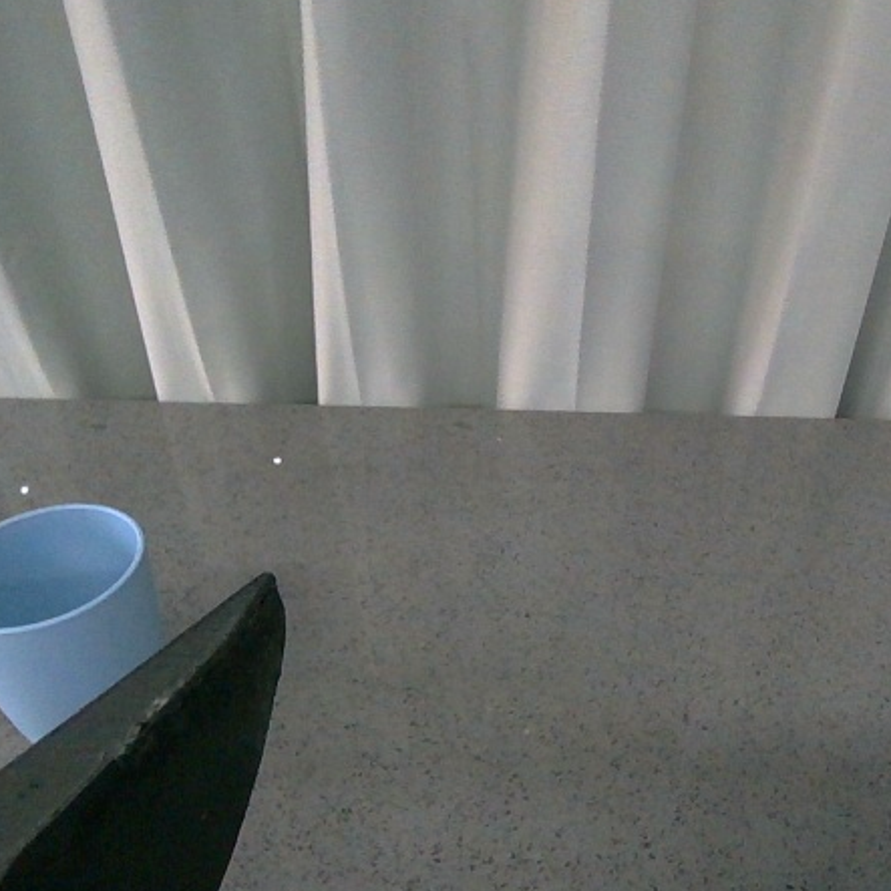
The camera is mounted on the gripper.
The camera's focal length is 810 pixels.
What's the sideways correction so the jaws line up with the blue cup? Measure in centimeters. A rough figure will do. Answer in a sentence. The lateral move that lines the hand up with the blue cup is 24 cm to the left.
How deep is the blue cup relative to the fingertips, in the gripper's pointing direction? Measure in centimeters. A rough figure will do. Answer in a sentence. Counting only the direction the gripper points, the blue cup is ahead of the jaw tips by 21 cm.
